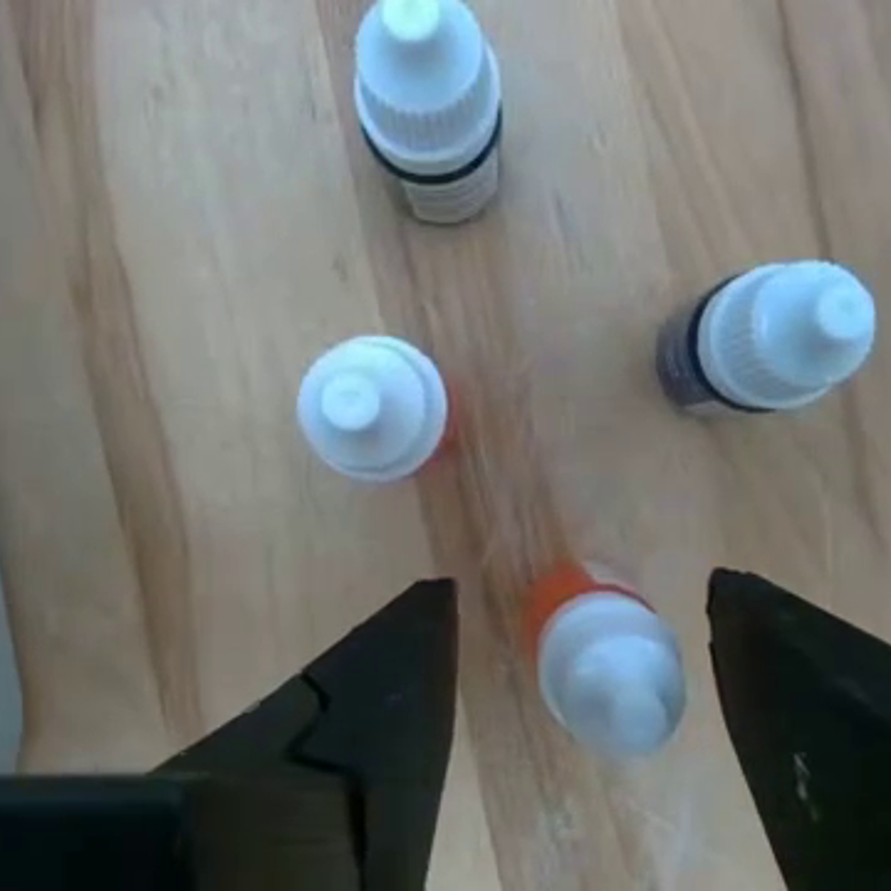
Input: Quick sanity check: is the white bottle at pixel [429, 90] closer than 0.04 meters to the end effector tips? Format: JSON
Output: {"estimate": false}
